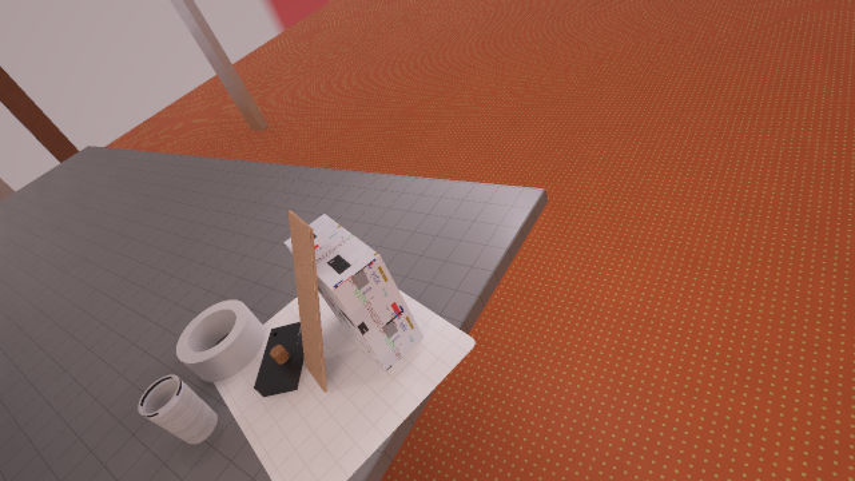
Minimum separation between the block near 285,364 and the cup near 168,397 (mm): 64mm
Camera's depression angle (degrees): 38 degrees
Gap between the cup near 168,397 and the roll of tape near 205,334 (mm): 43mm
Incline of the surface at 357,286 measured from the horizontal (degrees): 90 degrees
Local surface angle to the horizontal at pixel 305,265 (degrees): 65 degrees
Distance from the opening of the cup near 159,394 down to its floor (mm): 77mm
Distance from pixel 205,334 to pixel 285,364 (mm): 180mm
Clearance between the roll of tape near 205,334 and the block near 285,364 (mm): 27mm
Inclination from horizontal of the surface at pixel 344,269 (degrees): 0 degrees
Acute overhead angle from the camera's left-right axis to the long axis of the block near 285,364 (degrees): 89 degrees
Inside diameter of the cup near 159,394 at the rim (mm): 48mm
